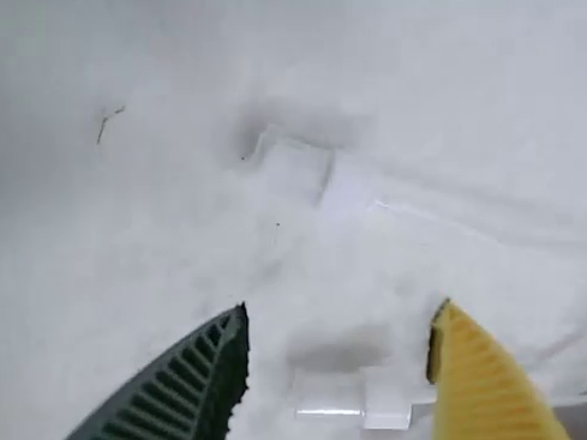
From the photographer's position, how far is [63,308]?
0.188m

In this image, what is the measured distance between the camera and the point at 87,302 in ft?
0.620

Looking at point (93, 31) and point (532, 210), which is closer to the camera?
point (93, 31)

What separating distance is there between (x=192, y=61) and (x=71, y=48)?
0.038 m

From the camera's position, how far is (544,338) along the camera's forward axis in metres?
0.222

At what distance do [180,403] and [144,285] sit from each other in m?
0.100

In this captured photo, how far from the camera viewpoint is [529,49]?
20.1 centimetres

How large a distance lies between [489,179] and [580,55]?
56 mm

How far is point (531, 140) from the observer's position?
0.679 ft

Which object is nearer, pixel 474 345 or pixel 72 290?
pixel 474 345

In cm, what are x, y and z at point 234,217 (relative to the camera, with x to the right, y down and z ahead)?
(-2.1, -0.1, 19.2)

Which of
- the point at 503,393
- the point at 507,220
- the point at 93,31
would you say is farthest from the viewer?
the point at 507,220

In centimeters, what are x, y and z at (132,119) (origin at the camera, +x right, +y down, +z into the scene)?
(-5.4, -3.4, 18.1)

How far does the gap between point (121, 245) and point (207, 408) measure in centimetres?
10.2

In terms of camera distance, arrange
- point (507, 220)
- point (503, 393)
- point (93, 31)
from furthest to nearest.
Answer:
point (507, 220) > point (93, 31) > point (503, 393)

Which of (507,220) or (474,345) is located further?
(507,220)

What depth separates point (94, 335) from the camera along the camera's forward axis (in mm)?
191

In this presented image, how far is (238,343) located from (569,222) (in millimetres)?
156

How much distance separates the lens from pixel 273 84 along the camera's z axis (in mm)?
187

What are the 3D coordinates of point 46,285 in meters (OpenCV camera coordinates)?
(-0.085, 0.023, 0.186)

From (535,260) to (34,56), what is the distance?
195 mm

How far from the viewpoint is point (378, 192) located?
20.0cm

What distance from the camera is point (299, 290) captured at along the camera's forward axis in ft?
0.659
